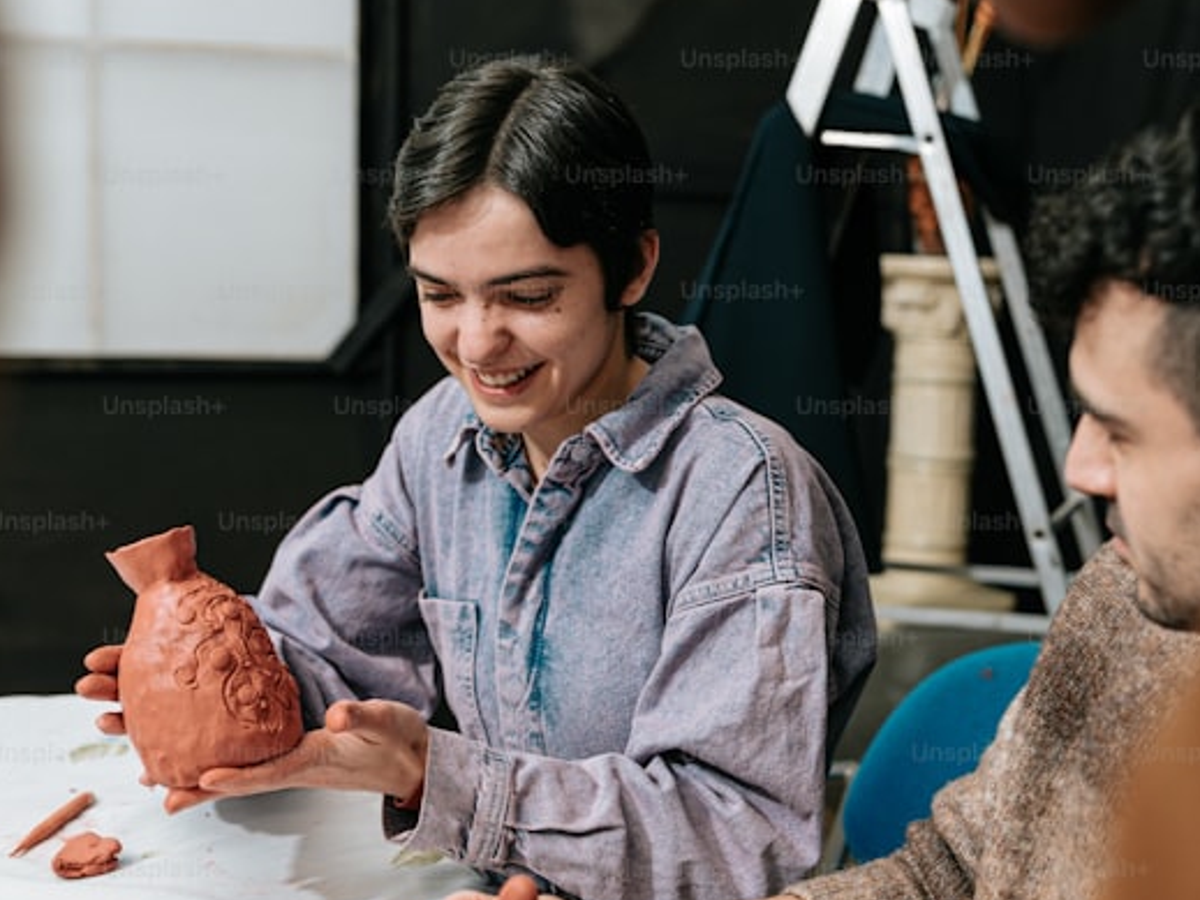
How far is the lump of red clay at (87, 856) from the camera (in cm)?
81.1
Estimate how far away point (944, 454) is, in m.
1.558
